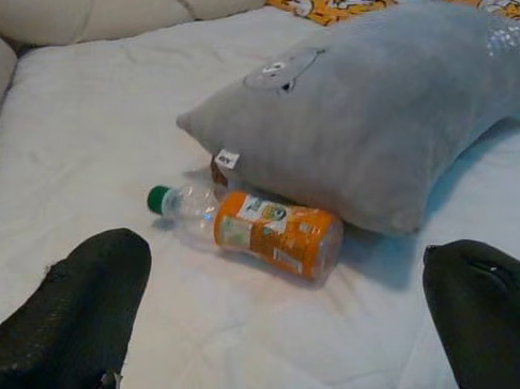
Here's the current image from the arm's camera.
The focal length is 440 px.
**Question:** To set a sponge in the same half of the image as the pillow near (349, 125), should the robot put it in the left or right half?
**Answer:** Right

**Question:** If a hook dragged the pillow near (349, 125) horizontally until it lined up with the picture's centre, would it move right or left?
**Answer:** Left

